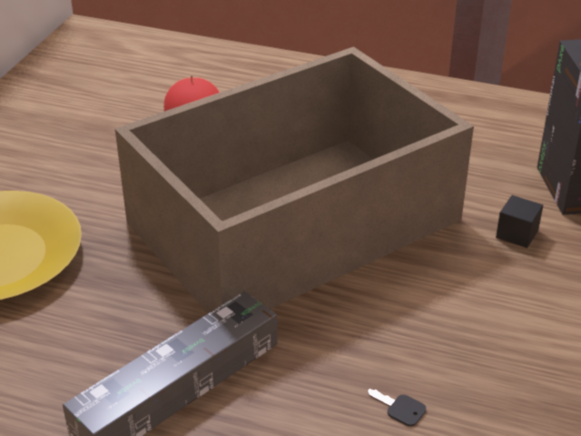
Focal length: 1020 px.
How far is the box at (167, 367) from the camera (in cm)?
88.1
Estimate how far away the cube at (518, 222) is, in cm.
106.4
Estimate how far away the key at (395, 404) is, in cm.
91.4
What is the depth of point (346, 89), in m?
1.164
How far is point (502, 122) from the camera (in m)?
1.248
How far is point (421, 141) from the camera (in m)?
0.999
